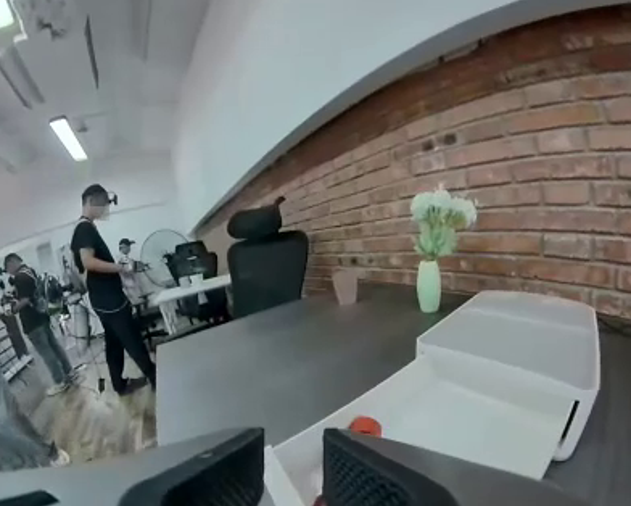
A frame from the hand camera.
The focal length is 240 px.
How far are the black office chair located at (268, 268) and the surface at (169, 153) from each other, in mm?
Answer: 4570 mm
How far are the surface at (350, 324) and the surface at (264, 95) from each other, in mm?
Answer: 1188 mm
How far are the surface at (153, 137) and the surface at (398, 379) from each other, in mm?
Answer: 5119 mm
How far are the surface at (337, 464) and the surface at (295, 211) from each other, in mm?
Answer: 1368 mm
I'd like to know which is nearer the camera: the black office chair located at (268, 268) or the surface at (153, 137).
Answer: the black office chair located at (268, 268)
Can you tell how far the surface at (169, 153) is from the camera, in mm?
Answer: 4282 mm
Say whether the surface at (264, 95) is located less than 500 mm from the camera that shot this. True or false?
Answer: false
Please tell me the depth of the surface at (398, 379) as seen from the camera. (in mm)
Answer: 250 mm
